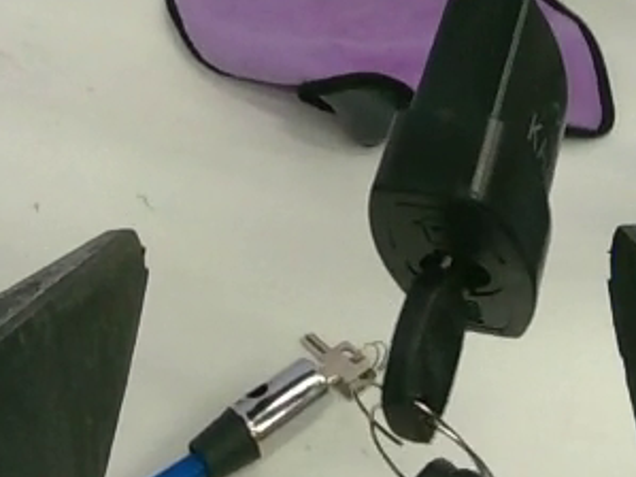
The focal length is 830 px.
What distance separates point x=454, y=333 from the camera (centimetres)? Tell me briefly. Measured from the camera, point x=454, y=333 is 14.3 centimetres away.
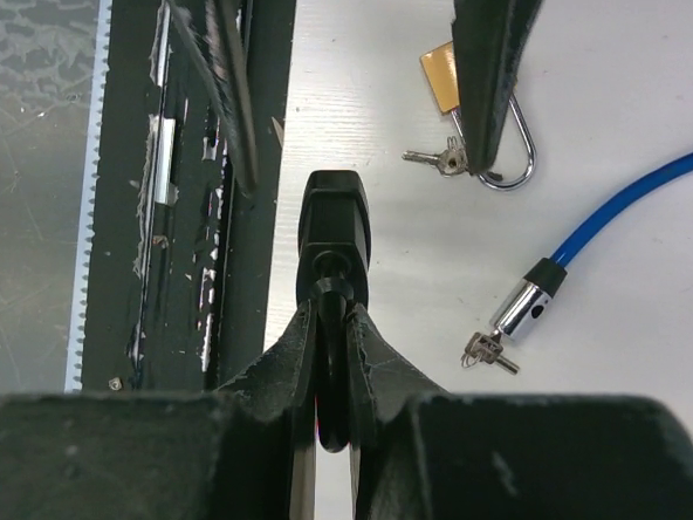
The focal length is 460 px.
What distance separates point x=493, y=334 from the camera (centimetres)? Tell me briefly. Measured from the camera, point x=493, y=334 is 32.3 centimetres away.
